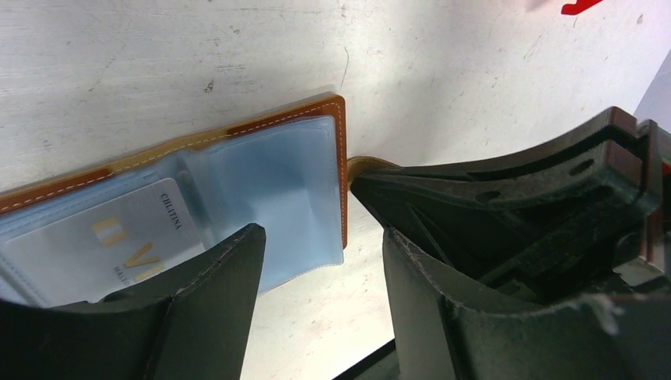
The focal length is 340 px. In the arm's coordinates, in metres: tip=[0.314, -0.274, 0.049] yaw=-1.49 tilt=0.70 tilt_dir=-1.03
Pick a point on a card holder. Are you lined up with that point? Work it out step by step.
Card holder: at (264, 177)
Spot straight below the gripper: (288, 202)
Gap right in the image ≈ -0.011 m
Gap up in the image ≈ 0.018 m
Image right, in the arm's axes = (cos(yaw), sin(yaw)) = (cos(-1.49), sin(-1.49)) = (0.081, -0.997)
Image up, in the arm's axes = (-sin(yaw), cos(yaw)) = (0.997, 0.081)
Move = gap right * image right + gap up * image up = -0.011 * (0.081, -0.997) + 0.018 * (0.997, 0.081) = (0.017, 0.012) m
Target = tip + move = (0.314, -0.274) + (0.017, 0.012) = (0.331, -0.262) m
Distance to move = sqrt(0.017^2 + 0.012^2) = 0.021 m
Lined up (within 0.02 m)? 0.021 >= 0.02, so no
